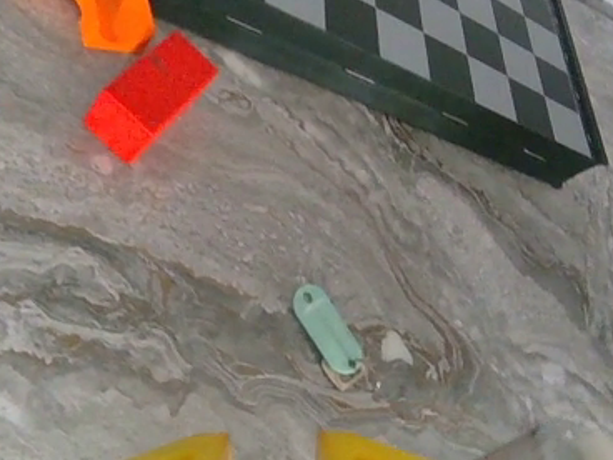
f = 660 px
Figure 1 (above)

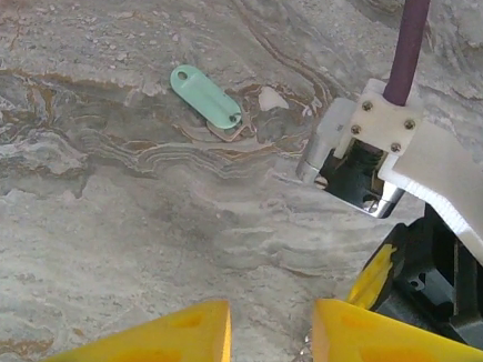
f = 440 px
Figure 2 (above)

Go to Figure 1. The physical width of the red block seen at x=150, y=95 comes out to 3.1 cm.
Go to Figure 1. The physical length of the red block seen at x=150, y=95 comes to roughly 6.4 cm.
